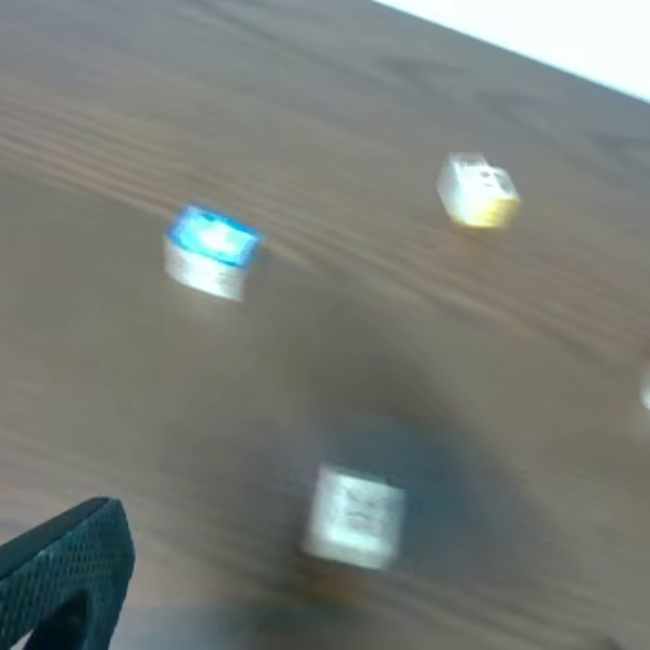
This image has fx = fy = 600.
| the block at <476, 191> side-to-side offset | Right: 2.1in |
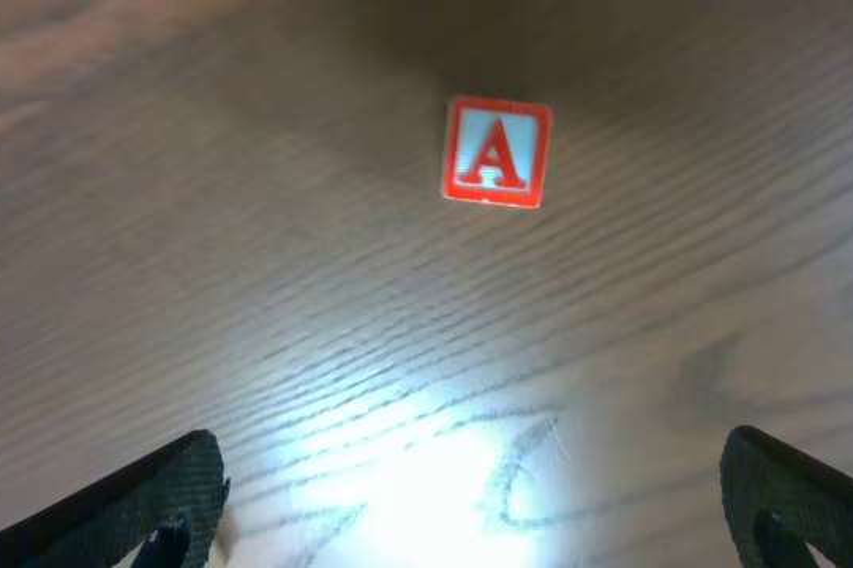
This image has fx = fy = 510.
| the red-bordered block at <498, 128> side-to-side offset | Right: 0.4in |
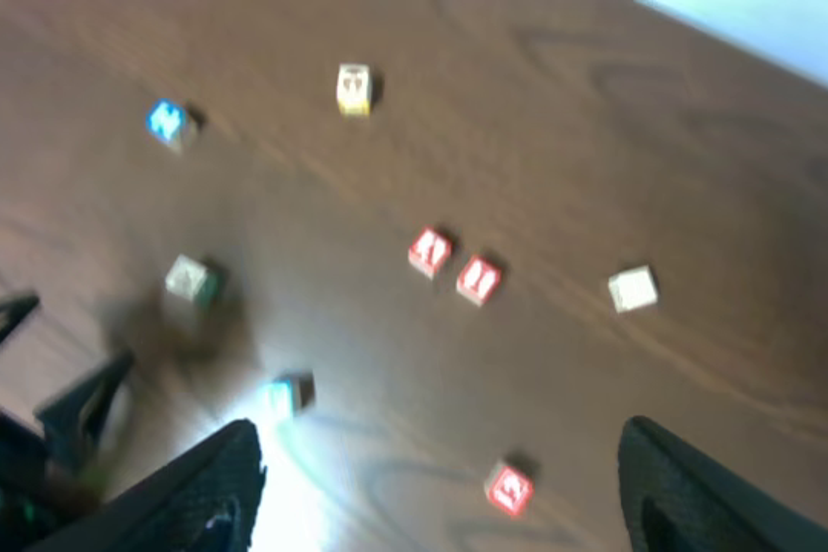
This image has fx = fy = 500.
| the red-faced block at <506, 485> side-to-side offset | Right: 2.5in |
